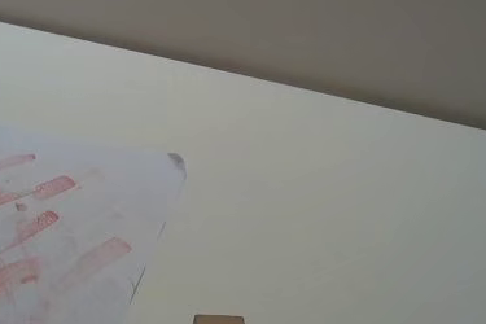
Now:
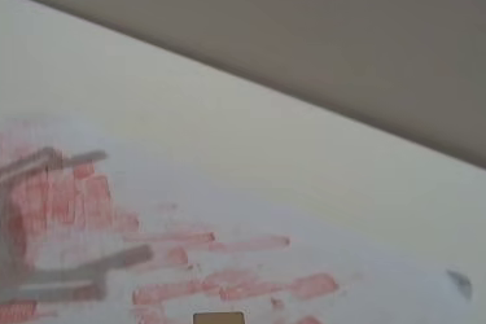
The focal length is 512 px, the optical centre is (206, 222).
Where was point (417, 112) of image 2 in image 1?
[148, 29]
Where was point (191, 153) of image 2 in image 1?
out of view
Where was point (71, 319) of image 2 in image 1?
out of view
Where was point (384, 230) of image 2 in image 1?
[119, 132]
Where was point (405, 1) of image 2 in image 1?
out of view
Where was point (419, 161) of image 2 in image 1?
[154, 72]
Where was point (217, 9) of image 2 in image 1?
out of view
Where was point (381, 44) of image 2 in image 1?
out of view
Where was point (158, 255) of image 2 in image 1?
out of view
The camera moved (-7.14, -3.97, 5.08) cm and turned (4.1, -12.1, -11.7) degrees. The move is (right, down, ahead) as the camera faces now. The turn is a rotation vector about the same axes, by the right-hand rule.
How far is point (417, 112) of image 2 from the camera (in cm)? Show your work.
Same point in image 1: (148, 29)
Lens distortion: small
Corrected for the turn = (148, 29) rotated by (-4.1, 12.1, 11.7) degrees = (292, 72)
Disparity in x = 292 - 417 = -125 px
Pixels from centre = 292 - 206 = 86 px
Depth = (focal length * move right - pixels from centre * move ahead) / disparity = (512 * (-7.14) - 86 * 5.08) / (-125) = (-3655.68 - 436.88) / (-125) = -4092.56 / (-125) = 32.7 cm
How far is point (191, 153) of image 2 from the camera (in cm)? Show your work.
Same point in image 1: out of view, so can't triangulate
Depth: about 31.5 cm
